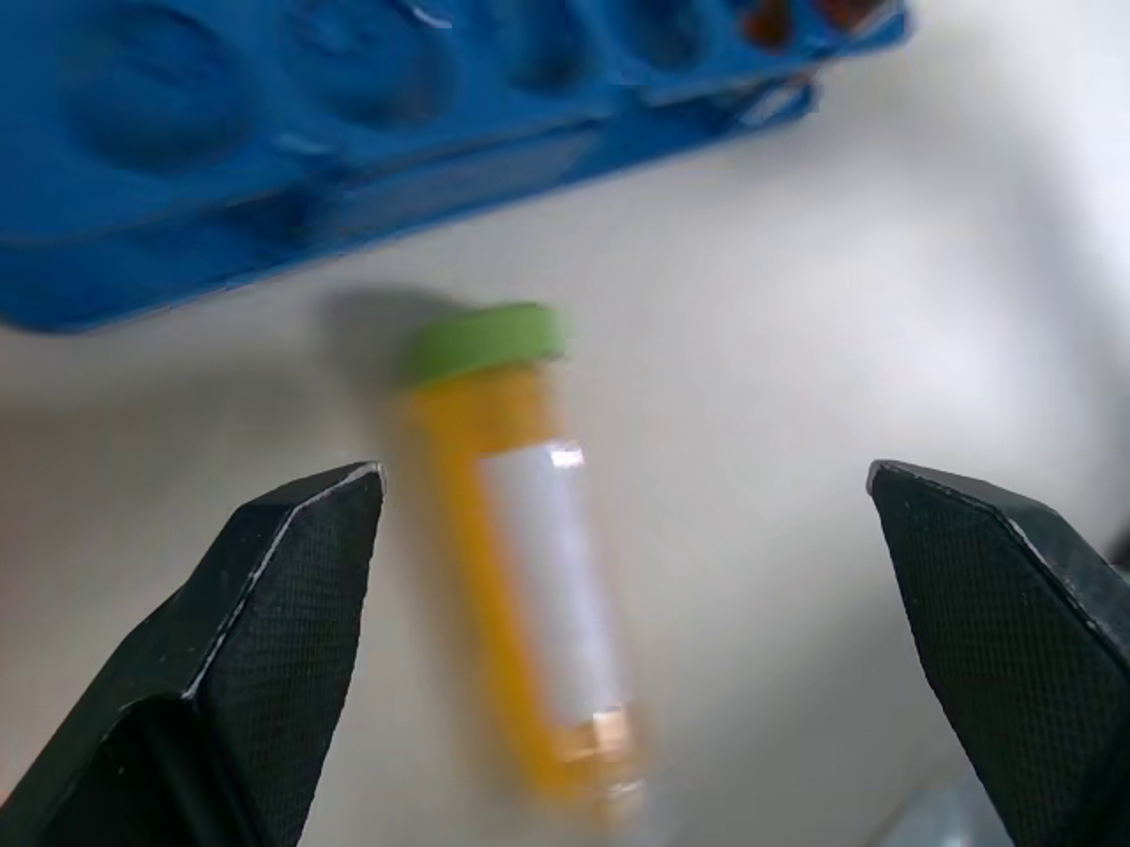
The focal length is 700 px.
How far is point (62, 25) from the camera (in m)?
0.097
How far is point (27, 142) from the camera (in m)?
0.092
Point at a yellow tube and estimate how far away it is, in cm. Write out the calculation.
Pixel: (504, 459)
Edges: (475, 311), (569, 800)
Apparent size = √((569 − 475)² + (800 − 311)²) = 498 px
True size ≈ 9.9 cm
Depth = focal length × true size / apparent size = 700 × 9.9 / 498 = 13.9 cm
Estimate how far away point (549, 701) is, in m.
0.137
